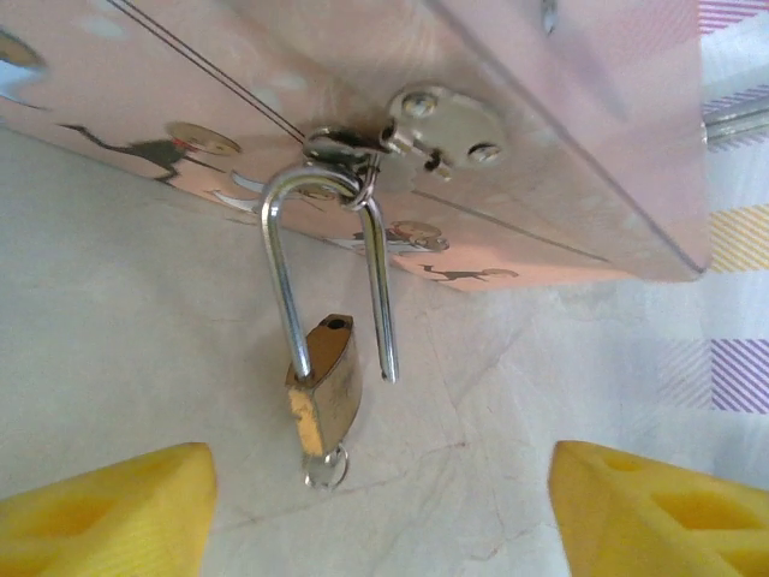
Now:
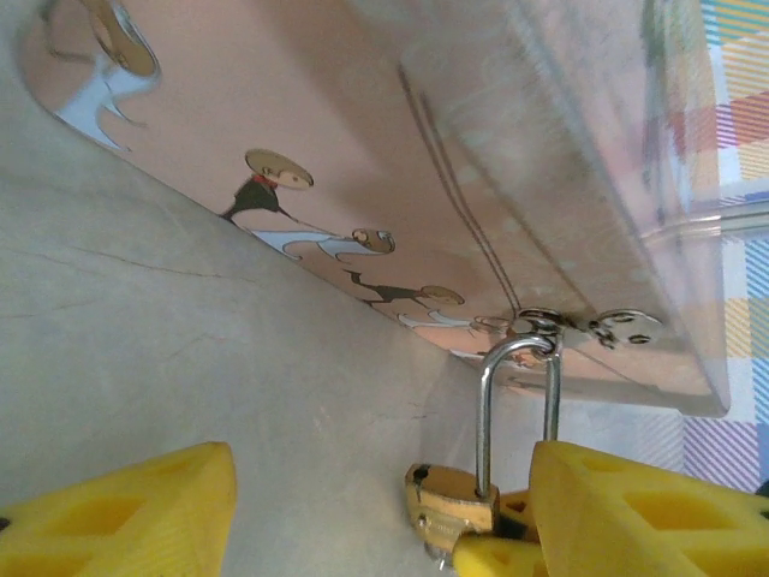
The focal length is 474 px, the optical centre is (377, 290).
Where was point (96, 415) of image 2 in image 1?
out of view
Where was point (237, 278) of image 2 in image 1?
out of view
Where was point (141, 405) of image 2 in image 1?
out of view
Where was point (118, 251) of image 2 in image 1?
out of view
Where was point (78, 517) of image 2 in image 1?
on the gripper
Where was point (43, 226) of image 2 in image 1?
out of view
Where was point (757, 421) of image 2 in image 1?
out of view
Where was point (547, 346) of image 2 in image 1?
moved
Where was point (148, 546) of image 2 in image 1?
on the gripper
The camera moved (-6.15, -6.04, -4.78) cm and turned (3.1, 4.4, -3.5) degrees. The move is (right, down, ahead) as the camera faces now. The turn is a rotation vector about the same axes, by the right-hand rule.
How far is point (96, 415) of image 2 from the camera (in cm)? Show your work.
Match in image 1: out of view, so can't triangulate
Estimated depth ~ 9.3 cm
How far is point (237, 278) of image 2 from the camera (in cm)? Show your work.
Match in image 1: out of view, so can't triangulate
Estimated depth ~ 11.9 cm
